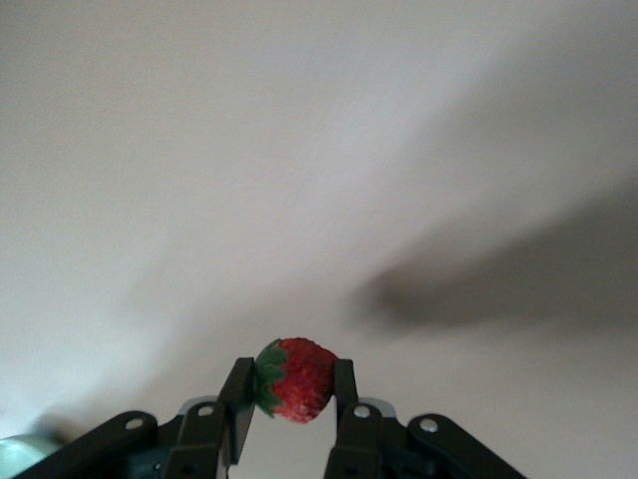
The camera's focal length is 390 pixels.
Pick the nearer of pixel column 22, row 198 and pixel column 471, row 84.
pixel column 471, row 84
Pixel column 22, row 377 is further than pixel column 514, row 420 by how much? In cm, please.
20.6 cm
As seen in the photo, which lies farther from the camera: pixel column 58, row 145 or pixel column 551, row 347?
pixel column 58, row 145
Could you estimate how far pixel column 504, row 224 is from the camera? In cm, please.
16.9 cm
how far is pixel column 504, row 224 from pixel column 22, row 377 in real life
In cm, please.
48.3 cm
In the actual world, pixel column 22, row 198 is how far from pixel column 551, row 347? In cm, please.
37.6 cm
